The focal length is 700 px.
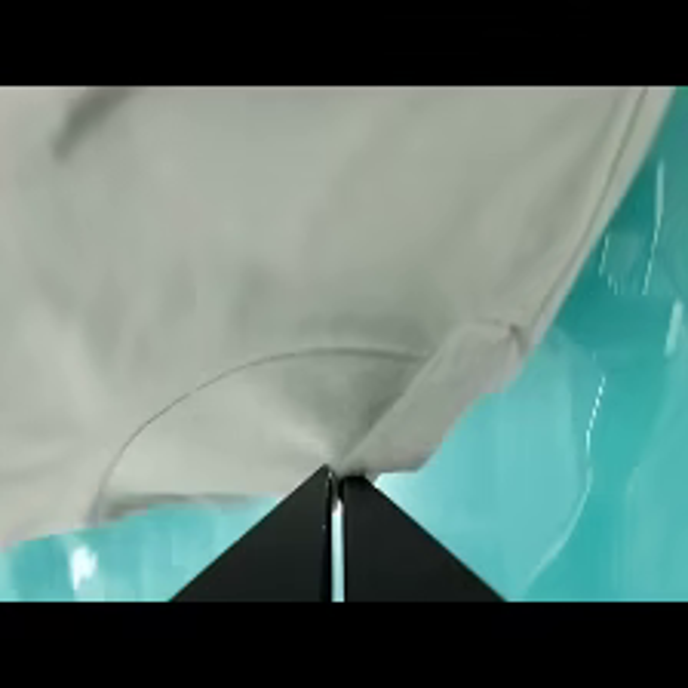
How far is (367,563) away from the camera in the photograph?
12.7 centimetres

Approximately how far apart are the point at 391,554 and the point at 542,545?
0.191 meters

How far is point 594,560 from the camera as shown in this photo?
28.3 centimetres

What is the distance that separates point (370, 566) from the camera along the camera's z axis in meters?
0.125

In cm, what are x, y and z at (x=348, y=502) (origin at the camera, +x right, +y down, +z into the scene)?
(1.1, 2.5, 14.9)

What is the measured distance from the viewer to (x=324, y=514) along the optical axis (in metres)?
0.139

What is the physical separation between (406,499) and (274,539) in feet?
0.602

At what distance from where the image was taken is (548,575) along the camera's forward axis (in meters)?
0.291

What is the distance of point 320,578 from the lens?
0.381ft

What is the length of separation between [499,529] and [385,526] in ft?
0.581

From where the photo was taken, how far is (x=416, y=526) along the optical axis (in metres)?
0.133

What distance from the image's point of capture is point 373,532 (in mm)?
131

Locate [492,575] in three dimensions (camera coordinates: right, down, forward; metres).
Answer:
(0.082, 0.082, 0.299)

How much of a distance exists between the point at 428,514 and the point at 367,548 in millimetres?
176

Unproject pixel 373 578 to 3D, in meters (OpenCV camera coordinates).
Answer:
(0.013, 0.034, 0.120)

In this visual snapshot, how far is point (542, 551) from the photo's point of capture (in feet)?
0.950
